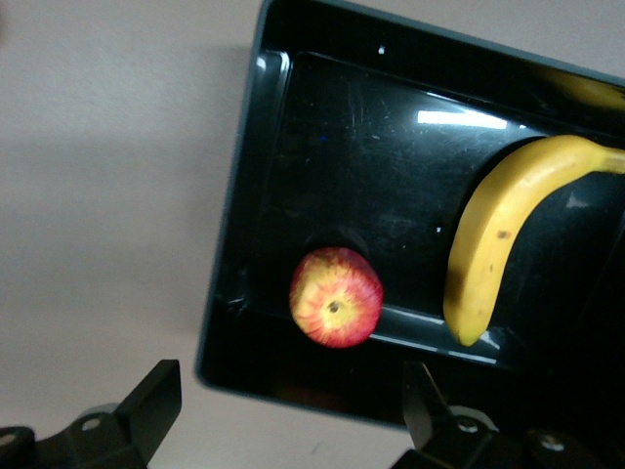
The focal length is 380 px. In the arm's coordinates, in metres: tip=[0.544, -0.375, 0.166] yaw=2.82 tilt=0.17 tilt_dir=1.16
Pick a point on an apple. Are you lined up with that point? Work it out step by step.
Apple: pixel (335, 310)
Spot straight below the gripper: (303, 288)
Gap right in the image ≈ 0.022 m
Gap up in the image ≈ -0.017 m
Image right, in the arm's axes = (cos(yaw), sin(yaw)) = (cos(2.82), sin(2.82)) = (-0.949, 0.316)
Image up, in the arm's axes = (-sin(yaw), cos(yaw)) = (-0.316, -0.949)
Move = gap right × image right + gap up × image up = 0.022 × (-0.949, 0.316) + (-0.017) × (-0.316, -0.949) = (-0.016, 0.023) m
Goal = tip + move = (0.544, -0.375) + (-0.016, 0.023) = (0.528, -0.352) m
Distance to move = √((-0.016)² + 0.023²) = 0.028 m
Lined up (within 0.02 m)? 0.028 ≥ 0.02, so no
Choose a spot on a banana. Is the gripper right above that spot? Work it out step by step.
Banana: pixel (493, 244)
Spot straight below the gripper: (303, 288)
Gap right in the image ≈ 0.142 m
Gap up in the image ≈ 0.024 m
Image right, in the arm's axes = (cos(yaw), sin(yaw)) = (cos(2.82), sin(2.82)) = (-0.949, 0.316)
Image up, in the arm's axes = (-sin(yaw), cos(yaw)) = (-0.316, -0.949)
Move = gap right × image right + gap up × image up = 0.142 × (-0.949, 0.316) + 0.024 × (-0.316, -0.949) = (-0.142, 0.022) m
Goal = tip + move = (0.544, -0.375) + (-0.142, 0.022) = (0.402, -0.353) m
Distance to move = √((-0.142)² + 0.022²) = 0.144 m
Lined up (within 0.02 m)? 0.144 ≥ 0.02, so no
